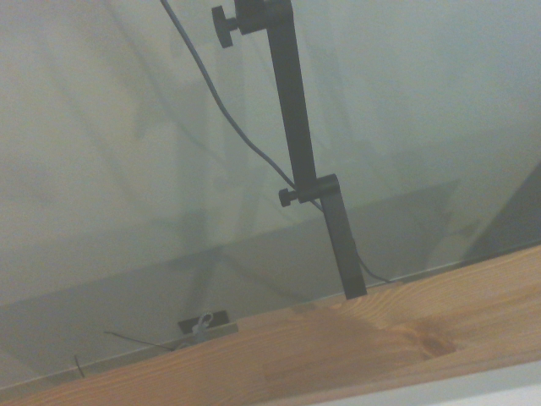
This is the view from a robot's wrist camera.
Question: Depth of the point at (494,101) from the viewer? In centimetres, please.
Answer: 85.0 centimetres

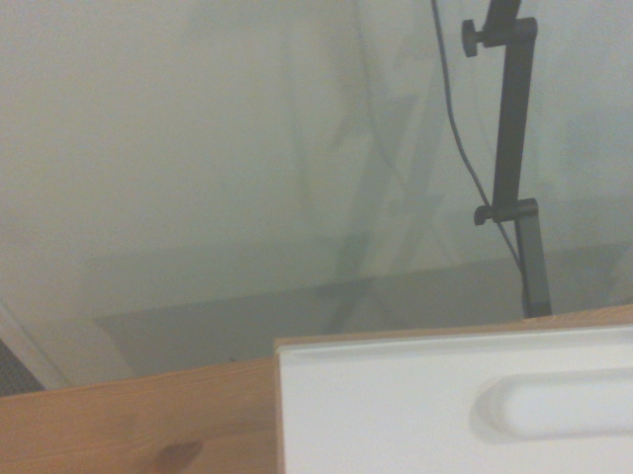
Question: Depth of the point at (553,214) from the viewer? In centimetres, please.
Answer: 103.3 centimetres

